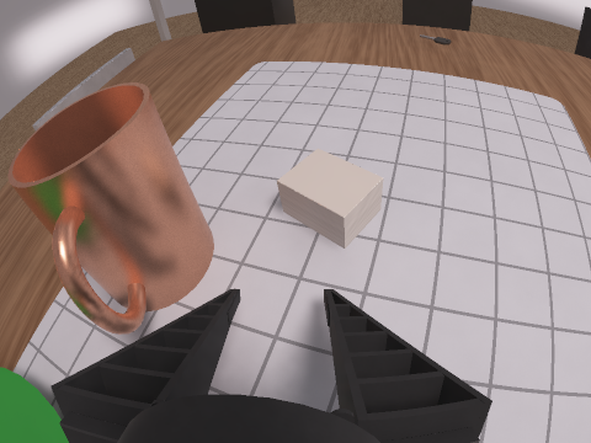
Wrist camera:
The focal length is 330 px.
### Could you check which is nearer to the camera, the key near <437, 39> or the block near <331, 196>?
The block is in front.

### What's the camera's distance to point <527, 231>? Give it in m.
I'd estimate 0.183 metres.

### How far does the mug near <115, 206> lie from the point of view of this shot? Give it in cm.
Its depth is about 12.7 centimetres.

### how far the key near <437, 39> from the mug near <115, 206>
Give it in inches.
Just about 19.0 inches.

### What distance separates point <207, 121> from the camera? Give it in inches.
Somewhere near 12.5 inches.

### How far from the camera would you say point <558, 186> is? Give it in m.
I'd estimate 0.204 metres.

